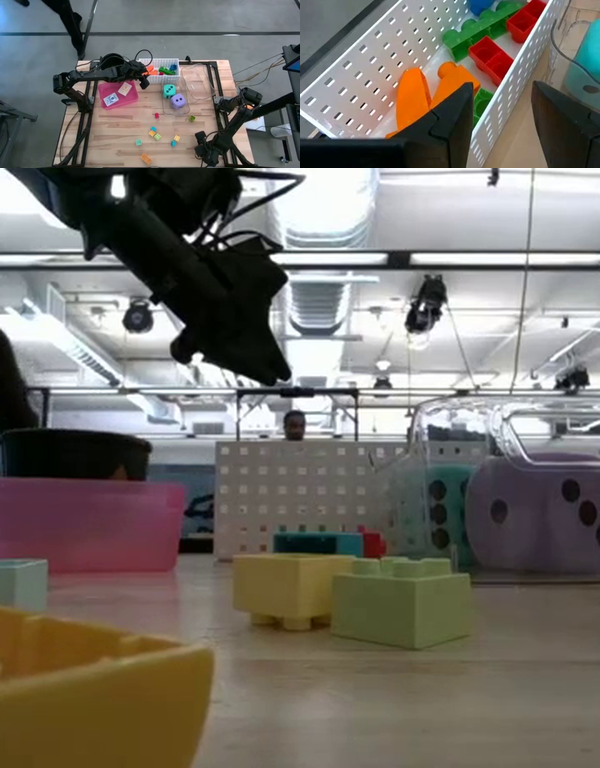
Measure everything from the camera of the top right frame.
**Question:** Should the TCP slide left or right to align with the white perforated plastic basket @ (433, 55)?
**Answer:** Left.

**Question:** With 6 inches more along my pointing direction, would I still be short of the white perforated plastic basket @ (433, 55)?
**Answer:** Yes.

